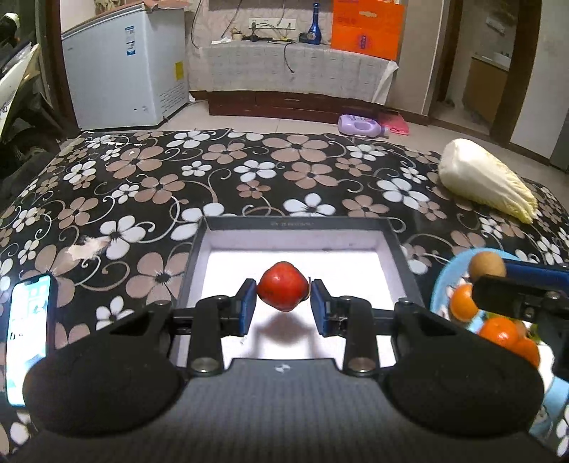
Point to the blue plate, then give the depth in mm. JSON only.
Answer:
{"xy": [441, 284], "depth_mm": 197}

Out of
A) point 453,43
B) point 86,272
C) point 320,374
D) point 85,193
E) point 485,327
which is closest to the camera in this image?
point 320,374

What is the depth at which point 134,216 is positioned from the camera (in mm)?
291

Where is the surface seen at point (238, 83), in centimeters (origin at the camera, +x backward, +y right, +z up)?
(-153.8, -29.4, 90.7)

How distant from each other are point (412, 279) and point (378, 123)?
1735 mm

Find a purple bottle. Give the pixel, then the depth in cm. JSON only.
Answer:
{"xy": [359, 125], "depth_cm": 149.9}

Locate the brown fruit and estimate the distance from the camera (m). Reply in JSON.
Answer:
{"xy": [486, 266], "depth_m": 0.111}

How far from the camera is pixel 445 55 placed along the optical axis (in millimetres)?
1485

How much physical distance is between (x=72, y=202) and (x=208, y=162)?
0.226m

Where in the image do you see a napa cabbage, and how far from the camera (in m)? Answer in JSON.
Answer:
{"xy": [487, 178], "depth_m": 0.300}

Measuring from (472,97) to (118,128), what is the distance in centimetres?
375.7

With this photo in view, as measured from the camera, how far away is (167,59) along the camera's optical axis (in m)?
1.443

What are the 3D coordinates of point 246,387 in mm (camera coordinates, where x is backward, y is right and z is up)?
(-51, -9, -37)

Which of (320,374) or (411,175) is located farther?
(411,175)

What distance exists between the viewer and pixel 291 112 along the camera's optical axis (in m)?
1.649

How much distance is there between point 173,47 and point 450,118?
8.290 feet

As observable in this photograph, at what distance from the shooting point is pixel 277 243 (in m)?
0.253

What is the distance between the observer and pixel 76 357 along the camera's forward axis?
5.0 centimetres

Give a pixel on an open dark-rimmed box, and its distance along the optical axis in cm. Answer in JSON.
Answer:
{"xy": [395, 245], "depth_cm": 22.2}

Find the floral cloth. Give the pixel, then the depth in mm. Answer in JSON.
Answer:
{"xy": [213, 171], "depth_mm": 367}

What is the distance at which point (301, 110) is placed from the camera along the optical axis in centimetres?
163.1

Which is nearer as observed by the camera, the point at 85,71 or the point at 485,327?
the point at 485,327

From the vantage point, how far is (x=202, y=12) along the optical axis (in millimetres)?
1493
